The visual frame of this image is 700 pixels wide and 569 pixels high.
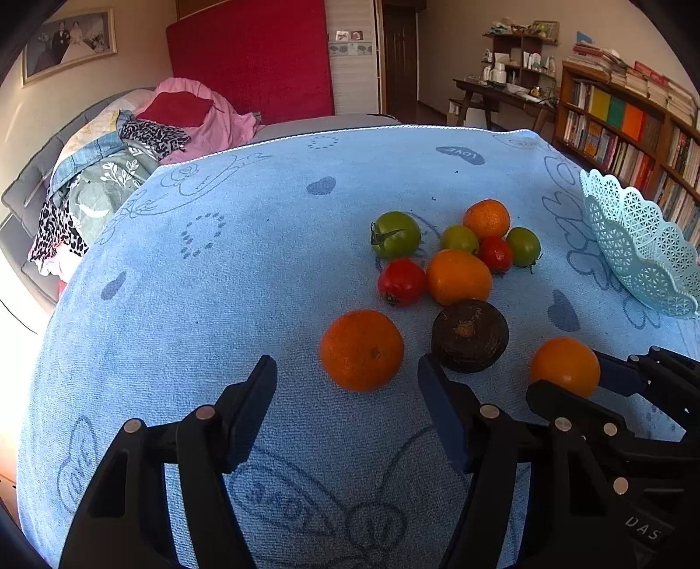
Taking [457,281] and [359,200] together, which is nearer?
[457,281]

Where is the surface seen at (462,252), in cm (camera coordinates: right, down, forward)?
(6.9, -2.2, 15.1)

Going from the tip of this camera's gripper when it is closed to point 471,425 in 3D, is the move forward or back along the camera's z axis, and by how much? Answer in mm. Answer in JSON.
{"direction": "back", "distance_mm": 62}

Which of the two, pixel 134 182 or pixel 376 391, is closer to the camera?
pixel 376 391

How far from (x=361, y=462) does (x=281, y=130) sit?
2.050m

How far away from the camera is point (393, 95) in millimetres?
4102

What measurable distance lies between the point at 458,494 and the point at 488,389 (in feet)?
0.191

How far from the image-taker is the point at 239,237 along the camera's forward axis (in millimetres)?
214

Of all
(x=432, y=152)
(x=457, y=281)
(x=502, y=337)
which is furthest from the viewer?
(x=432, y=152)

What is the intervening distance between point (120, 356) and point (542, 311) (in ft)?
0.989

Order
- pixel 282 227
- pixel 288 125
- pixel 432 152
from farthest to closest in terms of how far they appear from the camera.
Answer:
pixel 288 125, pixel 432 152, pixel 282 227

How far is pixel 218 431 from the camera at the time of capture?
0.067m

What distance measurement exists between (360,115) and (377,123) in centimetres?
32.1

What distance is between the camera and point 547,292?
0.531ft

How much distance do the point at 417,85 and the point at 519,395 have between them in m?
5.755

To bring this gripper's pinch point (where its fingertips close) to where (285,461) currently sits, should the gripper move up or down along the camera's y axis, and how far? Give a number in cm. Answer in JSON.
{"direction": "down", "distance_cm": 4.6}

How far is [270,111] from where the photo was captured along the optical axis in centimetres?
234.0

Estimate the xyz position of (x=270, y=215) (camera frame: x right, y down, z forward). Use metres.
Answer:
(-0.071, -0.067, 0.234)

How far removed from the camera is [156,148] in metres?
0.770

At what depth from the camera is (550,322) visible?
5.72 inches

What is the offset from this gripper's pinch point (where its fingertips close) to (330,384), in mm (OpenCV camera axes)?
(-8, 14, 2)

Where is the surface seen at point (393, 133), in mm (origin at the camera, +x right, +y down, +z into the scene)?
(79, -264, 399)

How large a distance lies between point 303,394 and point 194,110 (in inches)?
70.69

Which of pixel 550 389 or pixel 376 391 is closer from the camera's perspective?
pixel 550 389

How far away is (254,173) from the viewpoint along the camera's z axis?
296mm

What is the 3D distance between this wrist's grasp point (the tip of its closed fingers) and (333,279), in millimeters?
65

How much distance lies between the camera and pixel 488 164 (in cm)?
30.0
